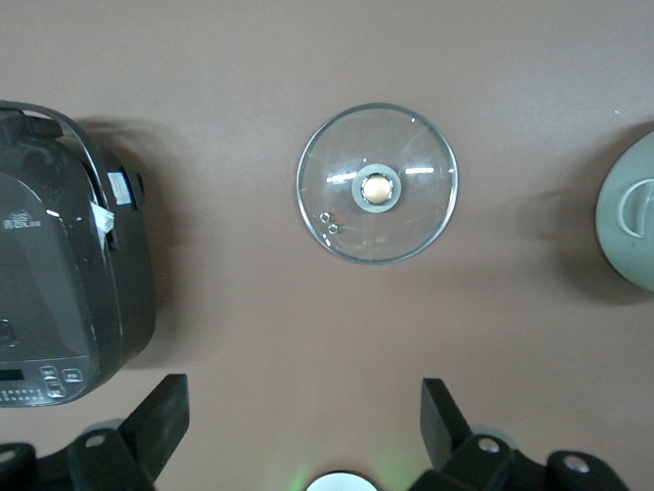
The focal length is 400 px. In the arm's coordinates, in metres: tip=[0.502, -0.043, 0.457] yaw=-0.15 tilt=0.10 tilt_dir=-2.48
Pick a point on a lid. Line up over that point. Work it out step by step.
Lid: pixel (378, 169)
Spot straight below the gripper: (343, 242)
Offset right in the image ~ 0.052 m
Offset up in the image ~ 0.110 m
Image right, in the arm's axes = (cos(yaw), sin(yaw)) = (cos(-0.15), sin(-0.15)) = (0.989, -0.149)
Image up, in the arm's axes = (-sin(yaw), cos(yaw)) = (0.149, 0.989)
Move = offset right * image right + offset up * image up = 0.052 * (0.989, -0.149) + 0.110 * (0.149, 0.989) = (0.068, 0.101) m
Goal = tip + move = (0.502, -0.043) + (0.068, 0.101) = (0.570, 0.058) m
Length of the move = sqrt(0.068**2 + 0.101**2) = 0.122 m
Lined up to begin with (within 0.02 m)? 0.122 >= 0.02, so no
